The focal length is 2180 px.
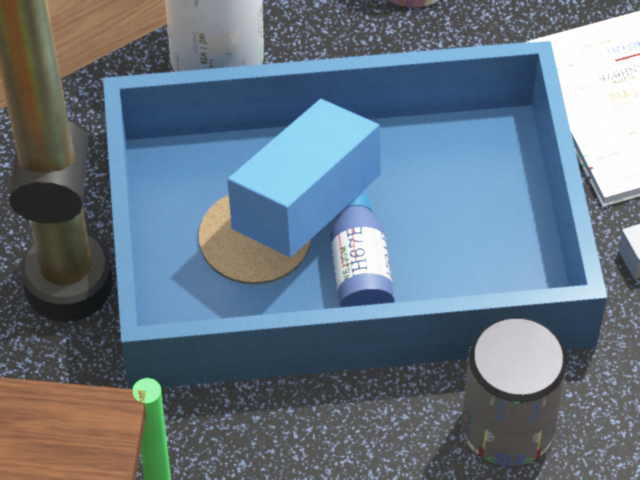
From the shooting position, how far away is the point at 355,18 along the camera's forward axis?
196.1cm

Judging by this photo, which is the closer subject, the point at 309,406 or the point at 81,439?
the point at 81,439

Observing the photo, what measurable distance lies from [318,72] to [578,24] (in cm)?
27.0

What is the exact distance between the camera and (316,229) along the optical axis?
69.46 inches

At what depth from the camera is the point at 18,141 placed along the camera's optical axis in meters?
1.609

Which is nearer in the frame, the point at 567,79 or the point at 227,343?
the point at 227,343

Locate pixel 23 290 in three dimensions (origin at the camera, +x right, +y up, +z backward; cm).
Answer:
(-24.4, -4.2, -179.8)

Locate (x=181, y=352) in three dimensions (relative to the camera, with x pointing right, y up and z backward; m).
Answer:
(-0.108, -0.088, -1.705)

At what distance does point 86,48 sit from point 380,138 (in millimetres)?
1289

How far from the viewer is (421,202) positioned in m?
1.845

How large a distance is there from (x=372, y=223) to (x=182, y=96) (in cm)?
20.0

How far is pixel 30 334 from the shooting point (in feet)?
5.820

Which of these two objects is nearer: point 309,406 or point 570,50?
point 309,406

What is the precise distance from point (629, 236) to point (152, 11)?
4.824 feet

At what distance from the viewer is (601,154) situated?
1859 mm

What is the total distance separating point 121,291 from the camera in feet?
5.605

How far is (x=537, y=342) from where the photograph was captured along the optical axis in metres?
1.643
